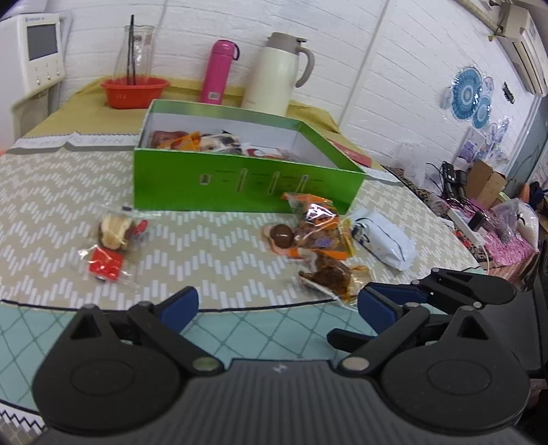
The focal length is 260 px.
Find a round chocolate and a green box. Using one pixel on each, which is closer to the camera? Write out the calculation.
Round chocolate: at (280, 233), depth ≈ 25.9 cm
Green box: at (170, 179), depth ≈ 22.7 cm
Comparison: 22.7 < 25.9
Closer: green box
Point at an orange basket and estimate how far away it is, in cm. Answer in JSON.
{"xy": [122, 94], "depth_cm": 43.2}
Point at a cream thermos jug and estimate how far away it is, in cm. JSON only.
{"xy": [273, 80], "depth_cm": 59.2}
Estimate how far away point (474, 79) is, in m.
0.863
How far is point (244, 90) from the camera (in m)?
0.638
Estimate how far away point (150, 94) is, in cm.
47.1
